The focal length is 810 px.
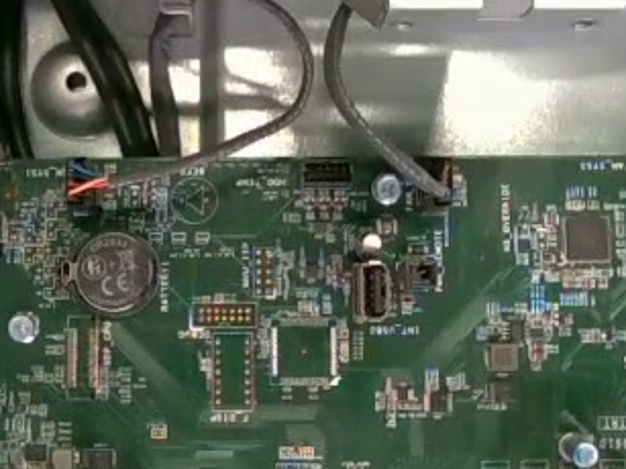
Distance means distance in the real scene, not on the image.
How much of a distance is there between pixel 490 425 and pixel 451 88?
9.3 centimetres

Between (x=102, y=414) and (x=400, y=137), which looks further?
(x=400, y=137)

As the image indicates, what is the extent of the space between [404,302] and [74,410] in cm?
9.0

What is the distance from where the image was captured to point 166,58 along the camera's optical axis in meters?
0.231

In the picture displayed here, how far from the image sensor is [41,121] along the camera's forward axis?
0.227 m

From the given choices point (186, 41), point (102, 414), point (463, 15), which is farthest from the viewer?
point (186, 41)

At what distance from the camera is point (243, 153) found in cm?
22.0

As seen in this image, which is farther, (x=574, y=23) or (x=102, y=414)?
(x=102, y=414)

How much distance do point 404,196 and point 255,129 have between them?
43 millimetres

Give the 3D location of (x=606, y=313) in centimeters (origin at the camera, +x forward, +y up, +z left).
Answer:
(21.7, -2.1, -7.6)

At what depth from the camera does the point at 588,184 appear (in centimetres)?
22.0

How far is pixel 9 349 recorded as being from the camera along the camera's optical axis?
0.204m

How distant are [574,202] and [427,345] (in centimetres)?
5.4

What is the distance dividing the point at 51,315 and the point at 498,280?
11.7cm

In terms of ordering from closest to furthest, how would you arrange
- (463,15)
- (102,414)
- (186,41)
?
(463,15), (102,414), (186,41)

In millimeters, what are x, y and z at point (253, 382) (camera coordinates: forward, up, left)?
(208, -38, 16)

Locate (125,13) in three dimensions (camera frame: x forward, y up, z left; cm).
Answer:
(23.3, 6.4, 5.5)

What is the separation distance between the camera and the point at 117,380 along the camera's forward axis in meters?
0.206

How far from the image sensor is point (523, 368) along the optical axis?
214 millimetres

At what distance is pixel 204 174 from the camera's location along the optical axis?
213 millimetres

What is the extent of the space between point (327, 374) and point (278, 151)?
6.2cm

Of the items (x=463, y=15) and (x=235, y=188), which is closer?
(x=463, y=15)

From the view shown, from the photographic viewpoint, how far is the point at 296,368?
209mm
